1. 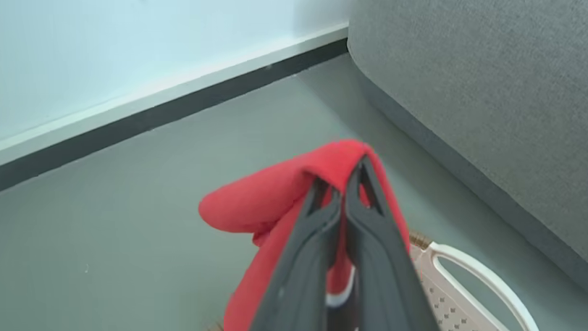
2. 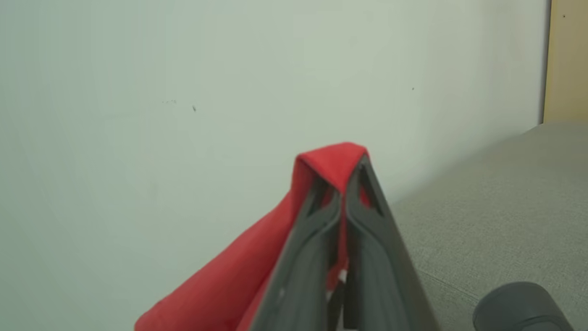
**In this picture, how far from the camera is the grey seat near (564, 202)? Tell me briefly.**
Around 25.8 inches.

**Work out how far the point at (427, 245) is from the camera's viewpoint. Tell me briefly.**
Estimated at 23.5 inches.

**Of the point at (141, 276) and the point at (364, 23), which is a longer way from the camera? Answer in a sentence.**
The point at (364, 23) is more distant.

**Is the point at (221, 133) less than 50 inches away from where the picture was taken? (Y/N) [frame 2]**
Y.

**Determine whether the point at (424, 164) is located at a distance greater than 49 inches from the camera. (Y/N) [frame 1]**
N.

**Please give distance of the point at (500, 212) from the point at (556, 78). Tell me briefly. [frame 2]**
28.3 inches or so.

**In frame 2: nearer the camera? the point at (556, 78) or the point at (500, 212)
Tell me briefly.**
The point at (500, 212), by the look of it.

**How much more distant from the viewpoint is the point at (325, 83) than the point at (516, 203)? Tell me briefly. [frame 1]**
About 11.0 inches further away.

